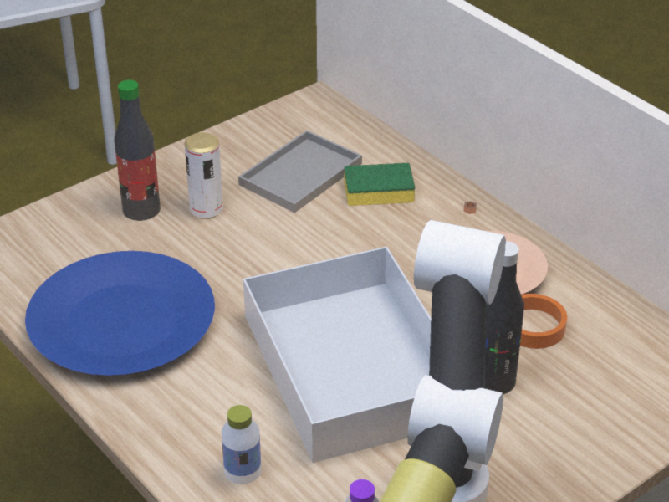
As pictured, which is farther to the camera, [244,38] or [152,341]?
[244,38]

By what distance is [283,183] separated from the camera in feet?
7.460

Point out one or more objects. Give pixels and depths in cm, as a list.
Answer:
- bottle (135, 157): 212.7 cm

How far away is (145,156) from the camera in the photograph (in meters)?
2.134

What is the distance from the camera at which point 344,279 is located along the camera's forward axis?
2044 millimetres

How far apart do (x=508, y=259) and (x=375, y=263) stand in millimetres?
320

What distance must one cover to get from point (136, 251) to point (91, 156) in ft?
4.772

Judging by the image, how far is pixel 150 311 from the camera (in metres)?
2.027

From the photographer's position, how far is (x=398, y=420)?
1.809 m

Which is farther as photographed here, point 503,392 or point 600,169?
point 600,169

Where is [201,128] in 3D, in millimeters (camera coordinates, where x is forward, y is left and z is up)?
(3604, 342, 316)

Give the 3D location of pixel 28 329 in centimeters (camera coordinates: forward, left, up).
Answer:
(196.8, 43.1, -11.0)

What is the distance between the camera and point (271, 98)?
371.6 cm

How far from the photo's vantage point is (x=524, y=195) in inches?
86.16

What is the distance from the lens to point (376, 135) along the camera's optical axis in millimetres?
2387

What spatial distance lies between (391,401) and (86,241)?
22.80 inches

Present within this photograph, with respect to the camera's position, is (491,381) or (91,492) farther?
(91,492)

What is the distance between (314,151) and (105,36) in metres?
1.793
